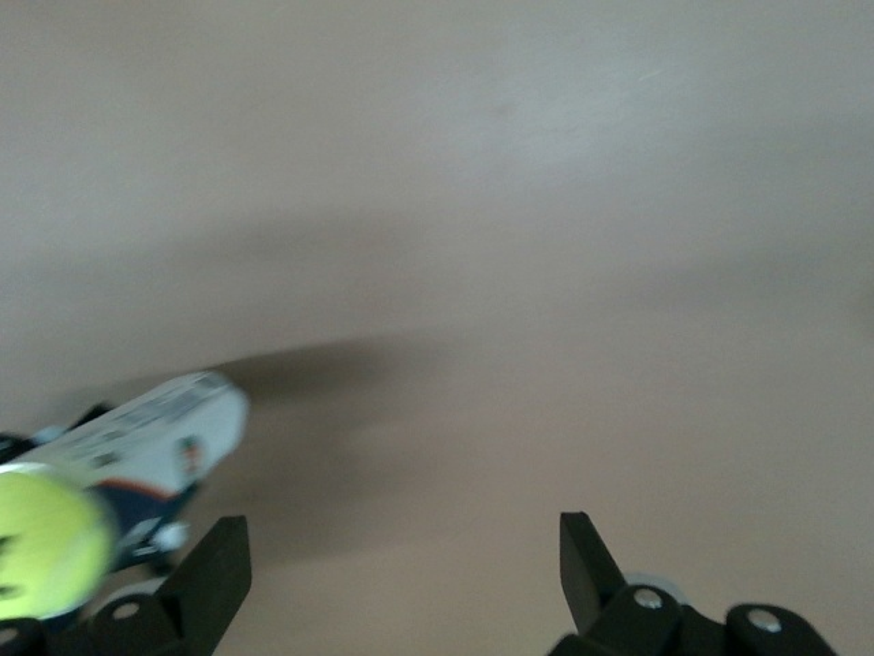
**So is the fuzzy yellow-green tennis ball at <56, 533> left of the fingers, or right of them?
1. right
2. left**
2. left

